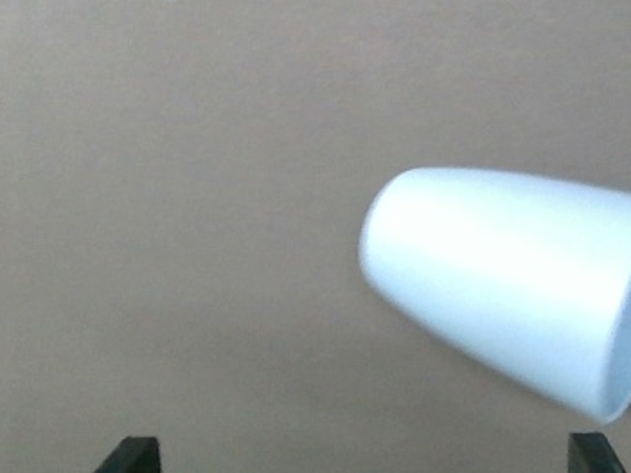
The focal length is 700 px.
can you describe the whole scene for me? a smooth, pale blue-white cup lies on its side on a plain brownish-grey surface, over on the right and partly cut off by the edge of the photo. two dark gripper fingertips poke in along the bottom. the rest of the surface looks empty.
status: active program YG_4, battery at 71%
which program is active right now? YG_4
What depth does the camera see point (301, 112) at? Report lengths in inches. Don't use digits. fourteen inches
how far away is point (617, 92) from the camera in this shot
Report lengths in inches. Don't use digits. ten inches
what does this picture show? it shows a pale cup tipped on its side on a plain brownish-grey surface, with the dark tips of a gripper at the bottom edge.
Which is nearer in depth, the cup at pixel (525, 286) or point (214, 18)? the cup at pixel (525, 286)
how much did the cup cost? i can't tell what it cost from a photo.
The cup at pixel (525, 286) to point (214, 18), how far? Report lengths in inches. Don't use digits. ten inches
